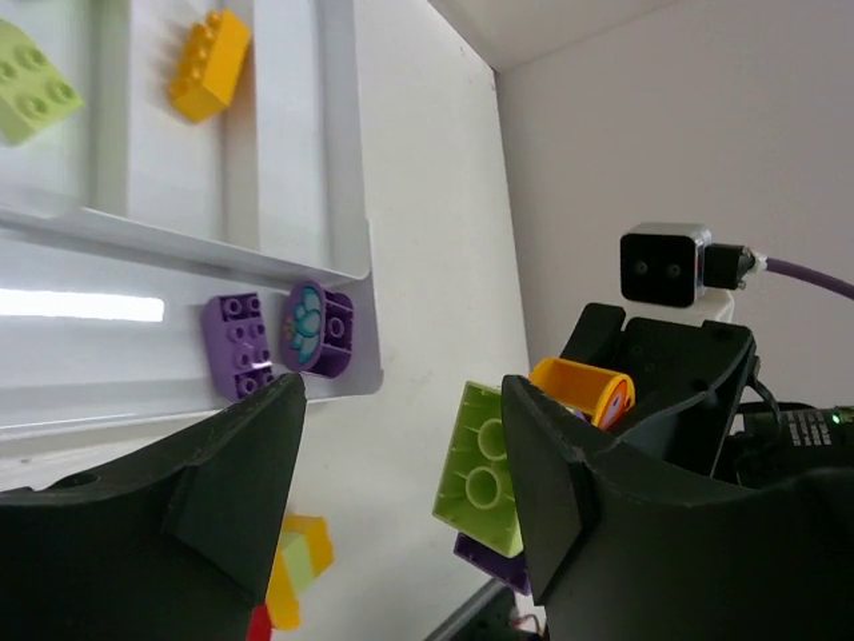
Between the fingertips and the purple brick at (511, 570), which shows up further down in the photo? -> The purple brick at (511, 570) is further down in the photo.
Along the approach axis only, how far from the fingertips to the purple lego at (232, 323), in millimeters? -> The purple lego at (232, 323): 113 millimeters.
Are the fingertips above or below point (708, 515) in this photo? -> In the photo, the fingertips are above point (708, 515).
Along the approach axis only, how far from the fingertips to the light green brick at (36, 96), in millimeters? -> The light green brick at (36, 96): 140 millimeters.
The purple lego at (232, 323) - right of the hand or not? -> no
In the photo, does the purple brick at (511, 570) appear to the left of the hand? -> no
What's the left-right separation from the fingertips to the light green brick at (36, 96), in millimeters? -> Best guess: 166 millimeters to the left.
